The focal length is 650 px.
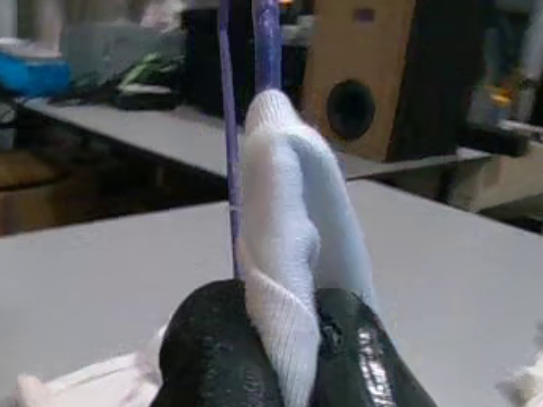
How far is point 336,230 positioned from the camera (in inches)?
3.39

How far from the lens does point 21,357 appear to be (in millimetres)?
459

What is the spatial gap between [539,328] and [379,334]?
0.583m

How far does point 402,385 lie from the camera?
66 mm

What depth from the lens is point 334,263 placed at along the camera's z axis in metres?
0.086

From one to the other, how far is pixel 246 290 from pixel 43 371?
0.417m

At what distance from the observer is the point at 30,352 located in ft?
1.528

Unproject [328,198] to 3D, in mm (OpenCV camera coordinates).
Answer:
(7, 0, 86)

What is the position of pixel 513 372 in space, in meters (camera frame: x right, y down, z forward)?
(0.192, 0.136, 0.513)

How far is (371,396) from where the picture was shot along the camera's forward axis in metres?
0.064

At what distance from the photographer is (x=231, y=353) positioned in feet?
0.220

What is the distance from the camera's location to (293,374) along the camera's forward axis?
0.220ft

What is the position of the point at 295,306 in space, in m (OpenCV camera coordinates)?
(0.003, 0.012, 0.072)

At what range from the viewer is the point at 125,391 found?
0.428 metres
